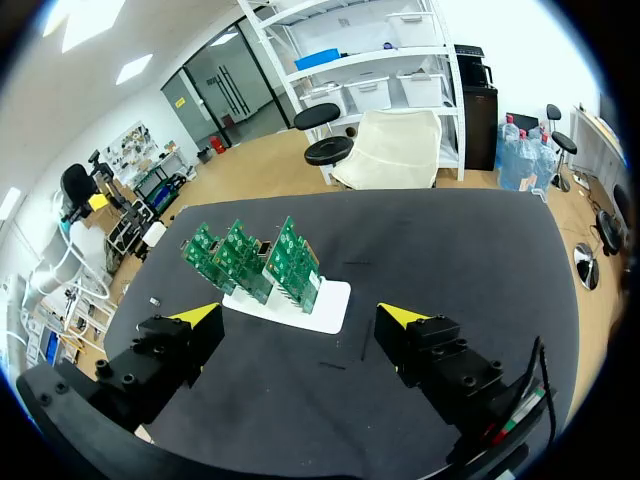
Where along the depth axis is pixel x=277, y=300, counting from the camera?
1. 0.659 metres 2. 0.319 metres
2.
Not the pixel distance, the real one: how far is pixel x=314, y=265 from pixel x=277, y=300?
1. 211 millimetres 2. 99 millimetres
2.
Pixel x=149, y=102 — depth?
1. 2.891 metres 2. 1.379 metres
1.
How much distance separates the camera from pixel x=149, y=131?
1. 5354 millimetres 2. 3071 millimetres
2.
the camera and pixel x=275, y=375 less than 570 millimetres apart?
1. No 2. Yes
2.
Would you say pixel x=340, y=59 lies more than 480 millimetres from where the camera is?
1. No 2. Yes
2.
